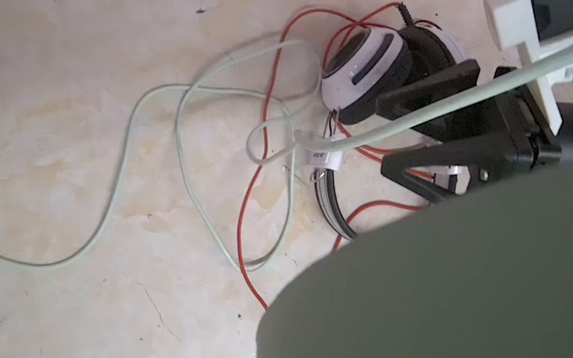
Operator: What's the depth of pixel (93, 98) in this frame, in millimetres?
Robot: 420
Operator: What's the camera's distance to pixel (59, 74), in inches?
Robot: 16.2
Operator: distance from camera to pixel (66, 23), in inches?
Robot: 16.5
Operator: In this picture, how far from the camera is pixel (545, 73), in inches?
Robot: 10.6
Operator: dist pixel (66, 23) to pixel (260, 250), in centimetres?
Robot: 28.0
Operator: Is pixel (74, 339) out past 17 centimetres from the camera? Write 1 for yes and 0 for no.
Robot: 1
